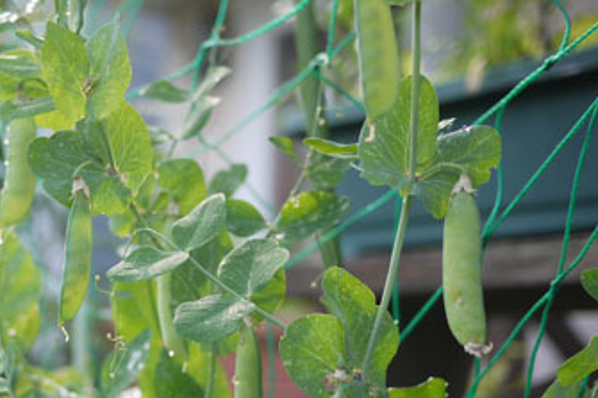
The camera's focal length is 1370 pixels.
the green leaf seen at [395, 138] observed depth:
22in
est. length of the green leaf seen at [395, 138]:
2in
